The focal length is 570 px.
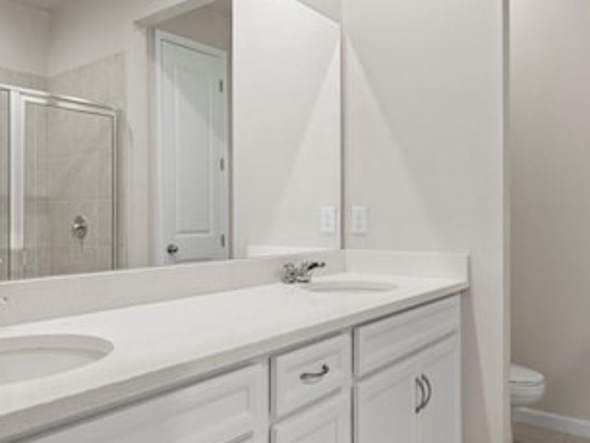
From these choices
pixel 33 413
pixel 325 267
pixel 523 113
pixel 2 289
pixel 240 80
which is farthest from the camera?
pixel 523 113

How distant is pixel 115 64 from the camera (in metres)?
1.49

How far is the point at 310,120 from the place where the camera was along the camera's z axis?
2.35 m

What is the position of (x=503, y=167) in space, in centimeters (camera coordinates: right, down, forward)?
(72, -19, 212)

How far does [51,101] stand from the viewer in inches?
52.9

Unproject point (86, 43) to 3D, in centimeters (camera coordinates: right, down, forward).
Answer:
(-54, -46, 141)

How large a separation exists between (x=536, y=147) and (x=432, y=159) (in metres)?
1.05

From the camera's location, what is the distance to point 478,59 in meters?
2.17

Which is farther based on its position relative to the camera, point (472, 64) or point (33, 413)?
point (472, 64)

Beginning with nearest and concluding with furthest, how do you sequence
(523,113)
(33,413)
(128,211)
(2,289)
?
(33,413) < (2,289) < (128,211) < (523,113)

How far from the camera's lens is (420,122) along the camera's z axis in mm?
2294

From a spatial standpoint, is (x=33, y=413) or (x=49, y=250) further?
(x=49, y=250)

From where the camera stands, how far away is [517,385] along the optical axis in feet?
8.21

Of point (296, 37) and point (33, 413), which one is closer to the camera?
point (33, 413)

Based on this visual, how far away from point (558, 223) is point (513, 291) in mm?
411

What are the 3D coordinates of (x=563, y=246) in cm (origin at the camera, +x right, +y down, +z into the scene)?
(129, 13, 299)

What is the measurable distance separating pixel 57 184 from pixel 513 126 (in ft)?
8.17

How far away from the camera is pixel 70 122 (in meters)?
1.39

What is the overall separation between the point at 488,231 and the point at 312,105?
83cm

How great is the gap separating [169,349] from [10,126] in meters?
0.68

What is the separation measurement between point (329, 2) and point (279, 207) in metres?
0.92

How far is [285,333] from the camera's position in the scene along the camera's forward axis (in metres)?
1.16

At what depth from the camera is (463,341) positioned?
2.19 meters
